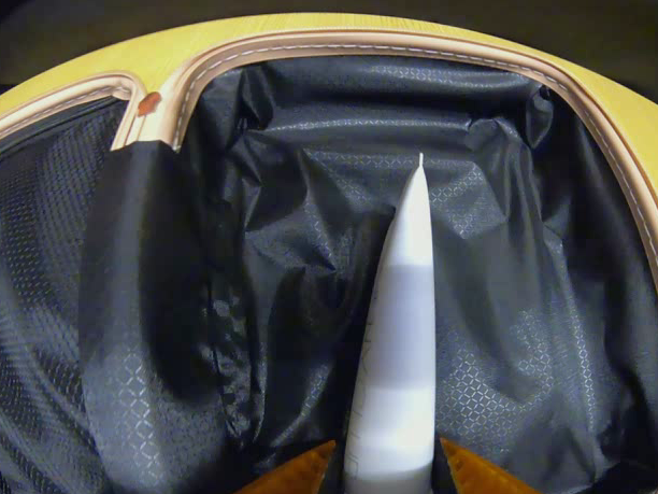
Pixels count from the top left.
Prompt: Could you estimate how far point 511,80 is from the camera? A rough figure will do.
Response: Roughly 16 cm.

Prompt: Now find how far point 584,305 is from point 491,126. A rough figure will do.
Response: approx 14 cm

Prompt: Give me the range from the camera to point 584,305. A rough figure will do.
Response: The depth is 15 cm.

Prompt: How far apart, point to point, are point 584,193 and point 531,188? A rough figure will do.
Response: Roughly 4 cm.

Prompt: Point 620,304 is how far from the camera? A rough figure will do.
Response: About 12 cm from the camera.

Prompt: Could you figure out which of point 584,193 and point 531,188 is farther away?
Response: Point 531,188 sits farther back.

